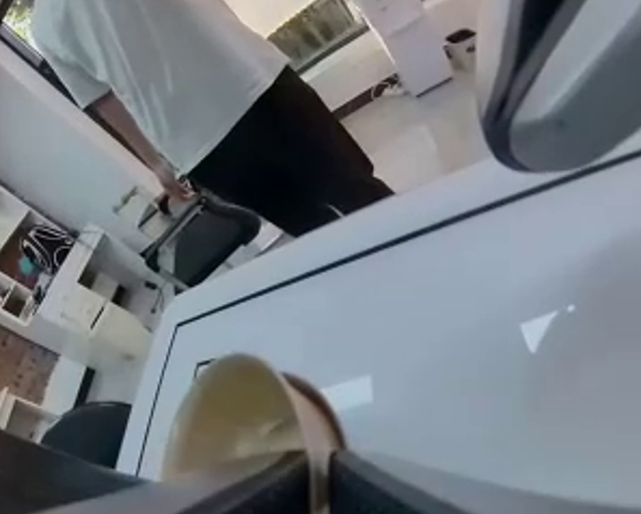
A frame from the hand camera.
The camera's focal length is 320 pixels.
How far away does the surface at [467, 411] sit from the point where this was shot, in meters?

approximately 0.14 meters

How far away does the surface at [486, 221] sit from the point where this was shot, in meters?

approximately 0.20 meters

How far away does the surface at [126, 247] sit from the point where this was shot, in meters?

approximately 2.84 meters

How far away does the surface at [145, 294] sit from the point where this was shot, in meters?

approximately 2.77 meters

How far away does the surface at [76, 355] sit from the point where this was shot, in meters?

approximately 2.30 meters

How far away does the surface at [93, 445] sit from the point where this was shot, in meters?

approximately 0.48 meters

Estimate the camera's range to the surface at [124, 333]. (Unit: meters)

approximately 2.10 meters

